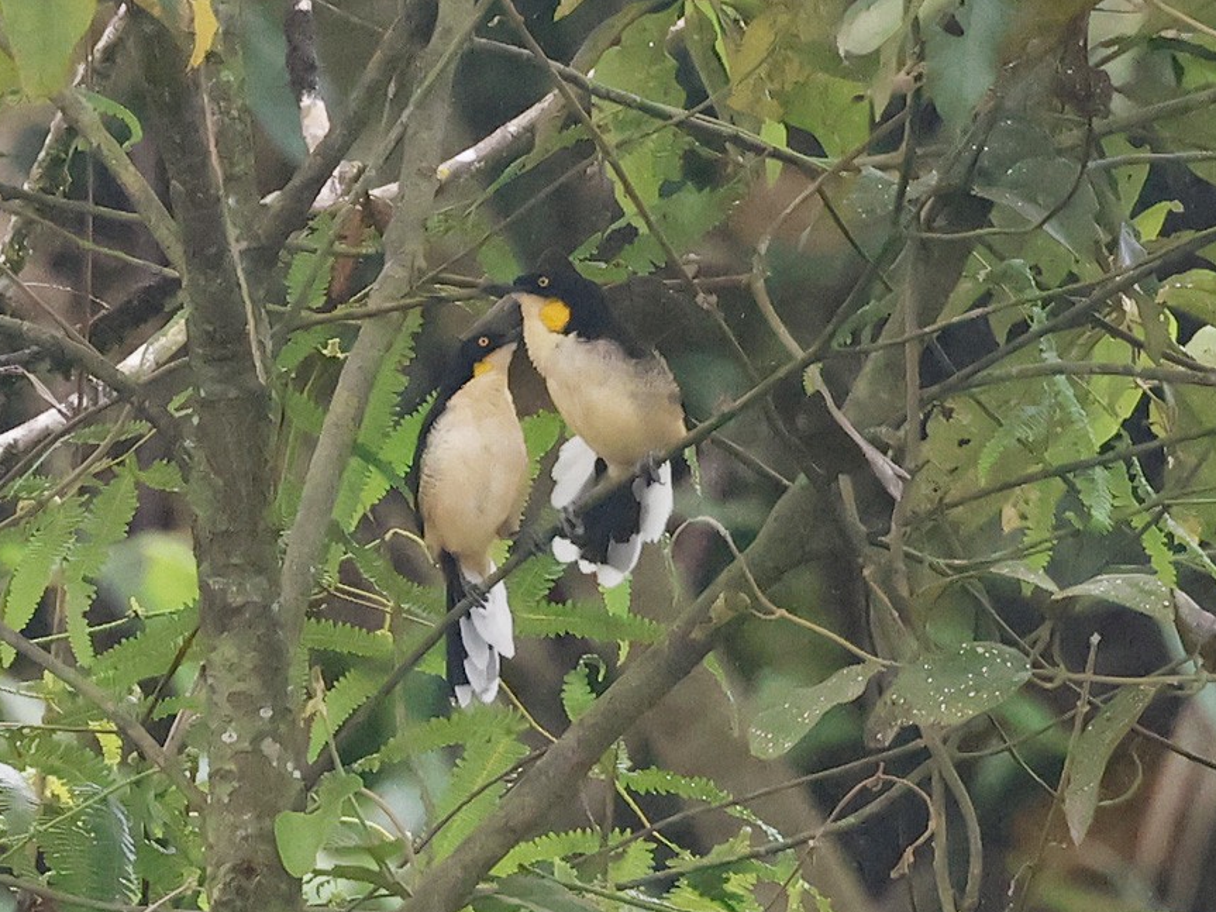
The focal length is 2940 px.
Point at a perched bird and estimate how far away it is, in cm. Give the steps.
Location: (474, 501)
Opposite edges: (467, 704), (486, 322)
Size in pixels = √((486 - 467)² + (704 - 322)²) = 382 px
Physical size ≈ 20.4 cm
Distance from the camera = focal length × physical size / size in pixels = 2940 × 20.4 / 382 = 157.0 cm
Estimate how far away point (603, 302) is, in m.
1.478
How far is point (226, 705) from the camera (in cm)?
120.9
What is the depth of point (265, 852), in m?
1.200
